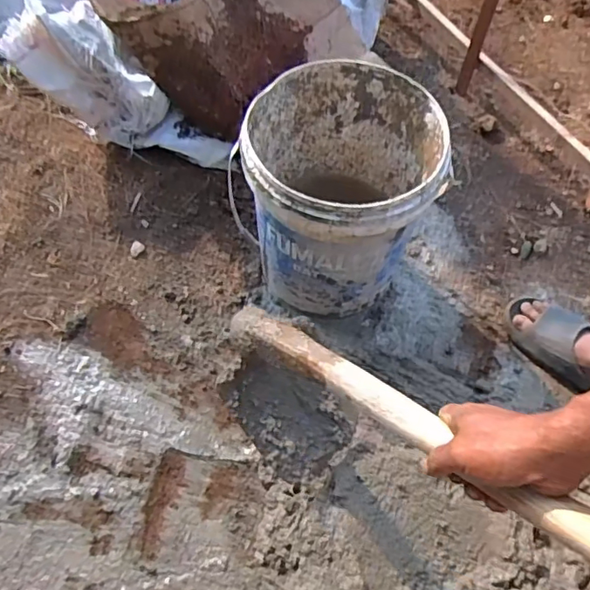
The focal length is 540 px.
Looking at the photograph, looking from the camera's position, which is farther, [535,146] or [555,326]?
[535,146]

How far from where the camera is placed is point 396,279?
3.440 ft

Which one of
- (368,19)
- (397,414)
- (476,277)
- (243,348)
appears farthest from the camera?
(368,19)

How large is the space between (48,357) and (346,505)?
56.1cm

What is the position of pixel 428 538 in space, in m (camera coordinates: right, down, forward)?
(0.186, 0.340, 0.759)

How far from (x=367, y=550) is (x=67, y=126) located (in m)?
1.03

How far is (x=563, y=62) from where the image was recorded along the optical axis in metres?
1.36

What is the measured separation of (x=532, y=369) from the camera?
965mm

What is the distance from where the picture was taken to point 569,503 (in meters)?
0.40

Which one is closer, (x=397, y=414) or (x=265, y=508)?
(x=397, y=414)

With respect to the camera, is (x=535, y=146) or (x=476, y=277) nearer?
(x=476, y=277)

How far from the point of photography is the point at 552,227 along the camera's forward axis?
1134 mm

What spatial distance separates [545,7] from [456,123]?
0.53m

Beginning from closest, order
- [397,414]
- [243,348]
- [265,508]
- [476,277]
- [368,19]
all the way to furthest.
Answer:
1. [397,414]
2. [243,348]
3. [265,508]
4. [476,277]
5. [368,19]

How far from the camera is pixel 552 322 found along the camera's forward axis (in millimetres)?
953

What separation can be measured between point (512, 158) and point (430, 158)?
485 millimetres

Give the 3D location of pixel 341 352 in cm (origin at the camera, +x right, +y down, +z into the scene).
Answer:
(8.2, 10.0, 95.2)

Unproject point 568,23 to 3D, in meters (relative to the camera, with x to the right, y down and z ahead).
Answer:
(0.718, -0.713, 1.426)

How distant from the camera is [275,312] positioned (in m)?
1.01

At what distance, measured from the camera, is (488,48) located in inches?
55.10

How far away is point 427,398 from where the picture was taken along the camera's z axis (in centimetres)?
92.2

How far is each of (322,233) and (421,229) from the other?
0.42 meters

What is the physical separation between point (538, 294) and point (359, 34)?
0.68 m
